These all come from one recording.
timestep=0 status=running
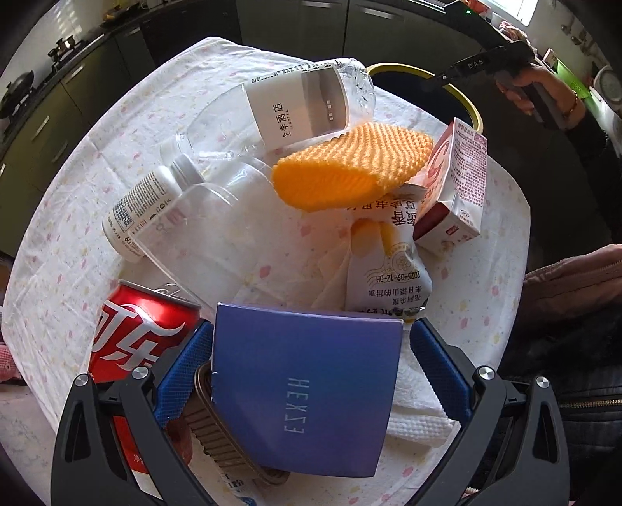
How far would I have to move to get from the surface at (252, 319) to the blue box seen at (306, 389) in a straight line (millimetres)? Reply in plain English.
As the crow flies, the surface at (252, 319) to the blue box seen at (306, 389) is 34 millimetres.
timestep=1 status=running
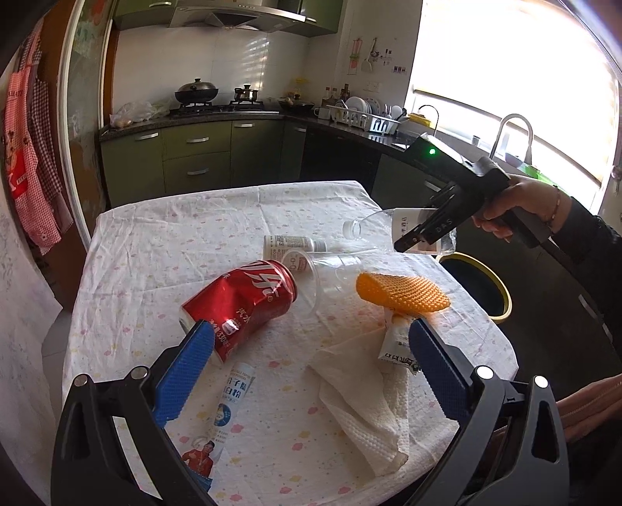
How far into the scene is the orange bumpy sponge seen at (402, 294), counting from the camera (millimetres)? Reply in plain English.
The range from the camera to the orange bumpy sponge seen at (402, 294) is 245 millimetres.
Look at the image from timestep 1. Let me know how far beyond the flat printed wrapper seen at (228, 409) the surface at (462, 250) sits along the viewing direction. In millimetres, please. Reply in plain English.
The depth of the surface at (462, 250) exceeds that of the flat printed wrapper seen at (228, 409) by 650 millimetres.
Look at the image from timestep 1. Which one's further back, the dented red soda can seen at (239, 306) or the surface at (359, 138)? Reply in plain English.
Depth comparison of the dented red soda can seen at (239, 306) and the surface at (359, 138): the farther is the surface at (359, 138).
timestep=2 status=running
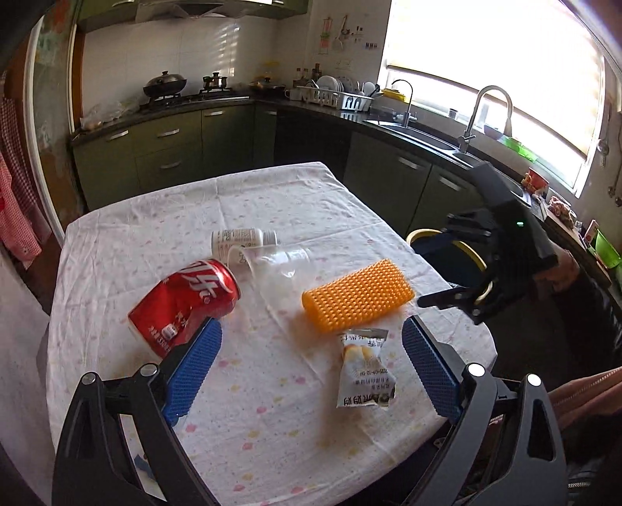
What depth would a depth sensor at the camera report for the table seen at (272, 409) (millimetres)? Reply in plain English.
The table seen at (272, 409) appears at a camera distance of 185 millimetres.
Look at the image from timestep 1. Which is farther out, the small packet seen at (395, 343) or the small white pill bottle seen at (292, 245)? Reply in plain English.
Ranking the small packet seen at (395, 343) and the small white pill bottle seen at (292, 245) by depth, the farther comes out as the small white pill bottle.
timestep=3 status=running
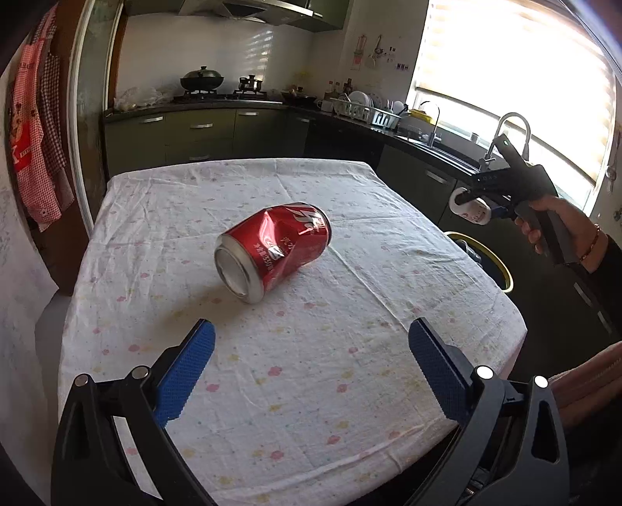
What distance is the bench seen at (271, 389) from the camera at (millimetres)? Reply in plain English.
The bench seen at (271, 389) has a depth from the camera of 155 millimetres.
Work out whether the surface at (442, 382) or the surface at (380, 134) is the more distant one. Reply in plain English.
Looking at the surface at (442, 382) and the surface at (380, 134), the one further back is the surface at (380, 134).
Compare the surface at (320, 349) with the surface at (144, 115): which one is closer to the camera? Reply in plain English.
The nearer to the camera, of the surface at (320, 349) and the surface at (144, 115), is the surface at (320, 349).
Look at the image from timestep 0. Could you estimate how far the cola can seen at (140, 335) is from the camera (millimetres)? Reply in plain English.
Looking through the camera, the cola can seen at (140, 335) is about 85 millimetres away.
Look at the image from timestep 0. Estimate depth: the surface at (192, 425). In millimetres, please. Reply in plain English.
The estimated depth of the surface at (192, 425) from the camera is 76 millimetres.
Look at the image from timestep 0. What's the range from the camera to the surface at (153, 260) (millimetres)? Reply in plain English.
The camera is separated from the surface at (153, 260) by 157 millimetres.
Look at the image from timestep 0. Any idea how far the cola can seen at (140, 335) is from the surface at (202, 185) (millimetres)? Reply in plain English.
Measured in 3D, the distance from the cola can seen at (140, 335) to the surface at (202, 185) is 118 millimetres.
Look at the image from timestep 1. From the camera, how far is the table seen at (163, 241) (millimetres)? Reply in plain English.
The table seen at (163, 241) appears at a camera distance of 335 millimetres.
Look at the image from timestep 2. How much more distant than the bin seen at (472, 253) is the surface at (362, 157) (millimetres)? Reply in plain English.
The depth gap between the bin seen at (472, 253) and the farther surface at (362, 157) is 471 millimetres.
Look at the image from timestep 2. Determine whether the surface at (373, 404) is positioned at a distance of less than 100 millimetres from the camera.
Nope
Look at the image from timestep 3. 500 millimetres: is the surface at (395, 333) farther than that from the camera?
Nope
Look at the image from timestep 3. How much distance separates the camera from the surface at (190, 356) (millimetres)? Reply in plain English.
The z-distance from the camera to the surface at (190, 356) is 82 millimetres.
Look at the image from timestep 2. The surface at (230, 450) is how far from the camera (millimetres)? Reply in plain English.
The z-distance from the camera to the surface at (230, 450) is 148 millimetres.
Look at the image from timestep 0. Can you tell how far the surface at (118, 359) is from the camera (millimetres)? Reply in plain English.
Relative to the camera, the surface at (118, 359) sits at a depth of 78 millimetres.
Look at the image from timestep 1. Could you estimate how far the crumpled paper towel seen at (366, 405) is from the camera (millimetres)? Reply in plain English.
The estimated depth of the crumpled paper towel seen at (366, 405) from the camera is 185 millimetres.
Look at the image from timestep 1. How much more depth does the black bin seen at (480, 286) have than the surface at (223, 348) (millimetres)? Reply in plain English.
The depth of the black bin seen at (480, 286) exceeds that of the surface at (223, 348) by 342 millimetres.
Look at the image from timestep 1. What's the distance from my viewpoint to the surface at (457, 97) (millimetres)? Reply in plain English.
The distance between the lens and the surface at (457, 97) is 1022 millimetres.
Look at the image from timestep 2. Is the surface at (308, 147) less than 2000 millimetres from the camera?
Yep
